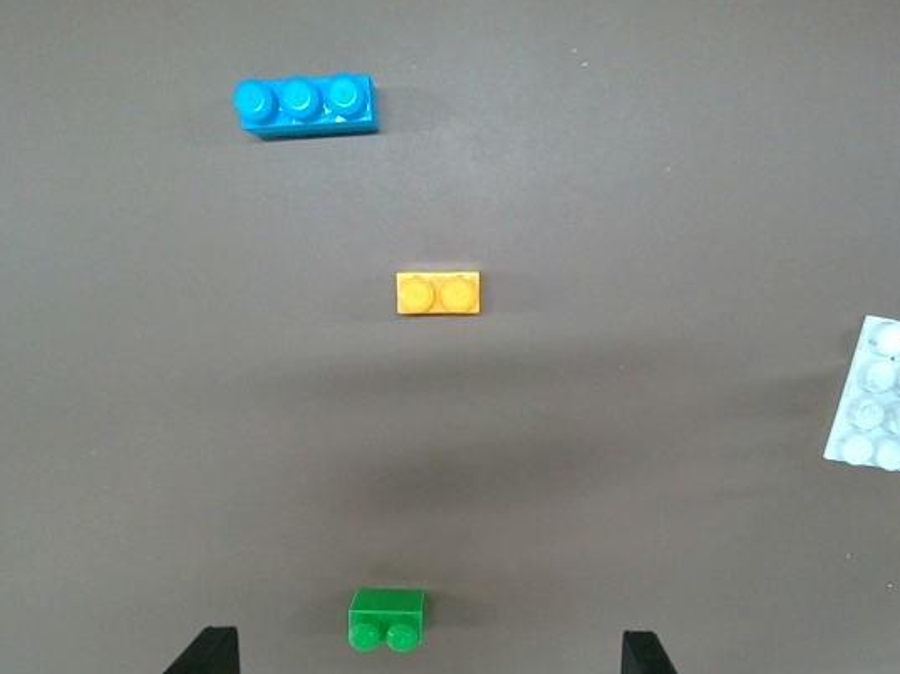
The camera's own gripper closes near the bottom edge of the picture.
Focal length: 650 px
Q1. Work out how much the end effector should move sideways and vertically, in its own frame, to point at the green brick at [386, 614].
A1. Left 0.066 m, then down 0.155 m

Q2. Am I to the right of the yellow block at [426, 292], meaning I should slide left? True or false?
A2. True

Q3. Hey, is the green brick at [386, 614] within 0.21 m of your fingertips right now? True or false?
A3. False

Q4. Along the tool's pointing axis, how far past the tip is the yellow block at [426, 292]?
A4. 0.332 m

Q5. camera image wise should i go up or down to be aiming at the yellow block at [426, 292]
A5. Up

